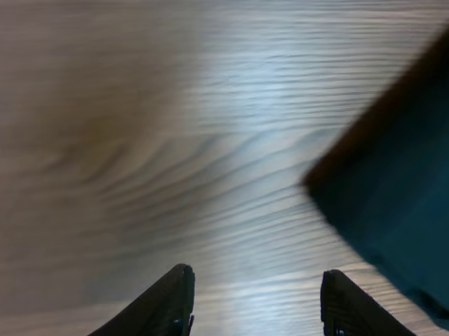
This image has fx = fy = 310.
Operator: Is the dark cloth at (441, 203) rightward of where the gripper currently is? Answer yes or no.
Robot: yes
Operator: how far forward must the claw go to be level with the dark cloth
Measure in centimetres.
Robot: 14.5 cm
